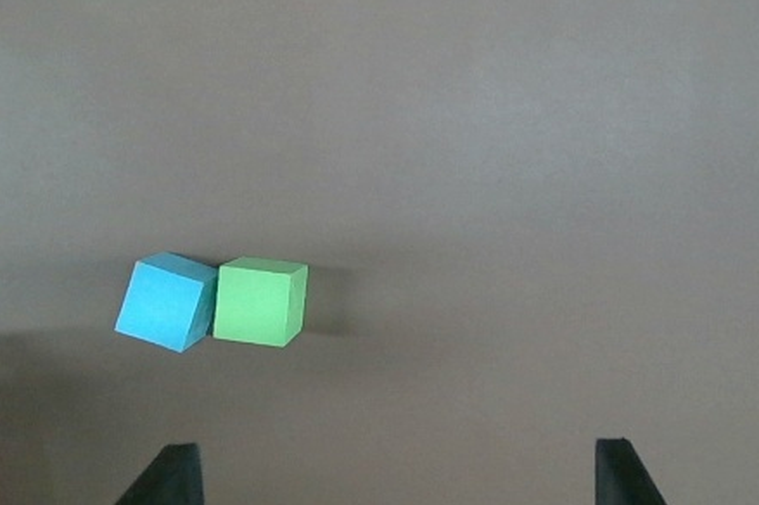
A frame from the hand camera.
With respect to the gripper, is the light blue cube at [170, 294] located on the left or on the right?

Left, no doubt.

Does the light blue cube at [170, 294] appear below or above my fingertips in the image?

In the image, the light blue cube at [170, 294] is above the fingertips.

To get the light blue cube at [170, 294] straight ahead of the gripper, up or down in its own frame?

The gripper should go down.

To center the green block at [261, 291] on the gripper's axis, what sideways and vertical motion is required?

Move the gripper 13.3 cm left and 5.2 cm down.

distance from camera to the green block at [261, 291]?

54.1 cm.

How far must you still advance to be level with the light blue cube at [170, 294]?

37.7 cm in the pointing direction.

